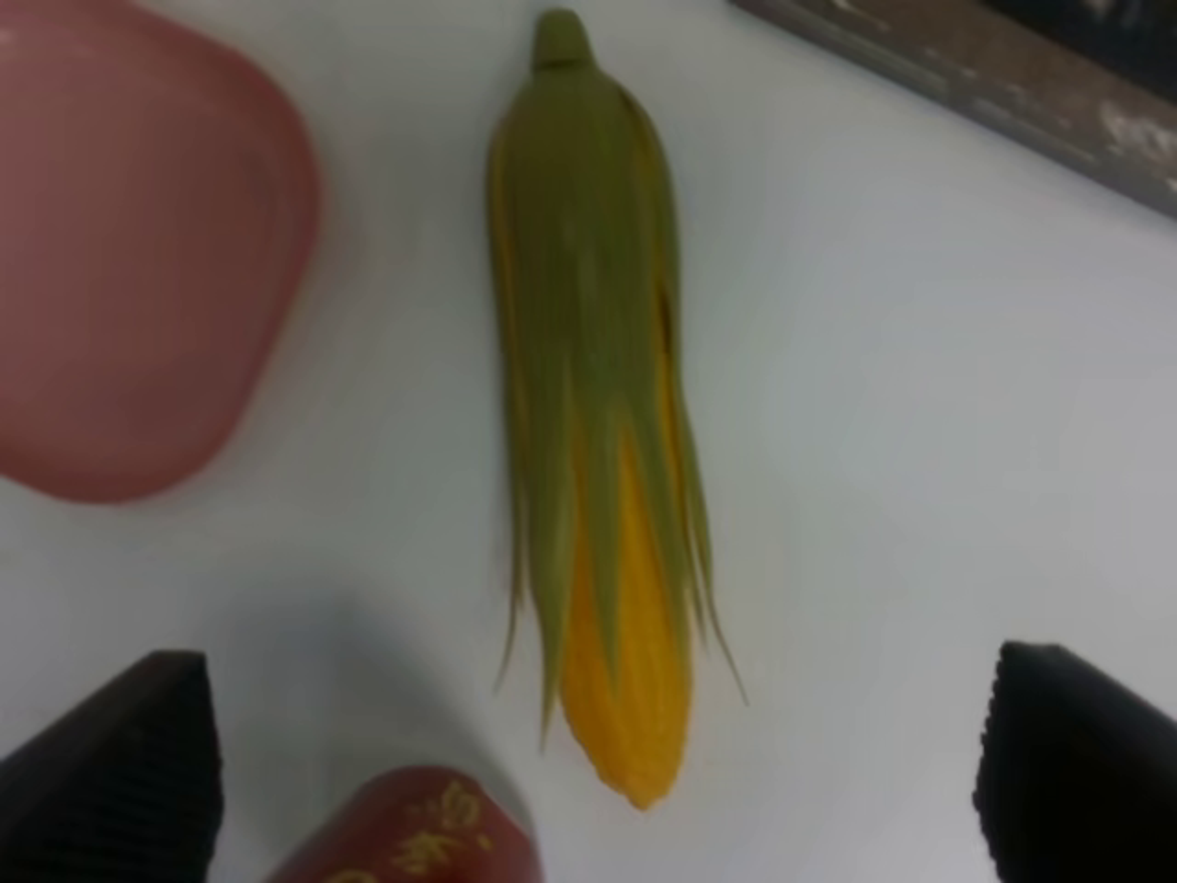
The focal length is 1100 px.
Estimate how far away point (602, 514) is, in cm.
26.9
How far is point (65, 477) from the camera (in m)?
0.320
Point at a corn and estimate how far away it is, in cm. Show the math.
Location: (593, 481)
Edge pixels: (533, 44), (640, 807)
Size in pixels = sqrt((640 - 533)^2 + (807 - 44)^2) = 770 px
Actual size ≈ 20.4 cm
Depth = focal length * actual size / size in pixels = 1100 * 20.4 / 770 = 29.1 cm
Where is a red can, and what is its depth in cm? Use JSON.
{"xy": [414, 837], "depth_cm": 26.9}
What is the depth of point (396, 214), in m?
0.312
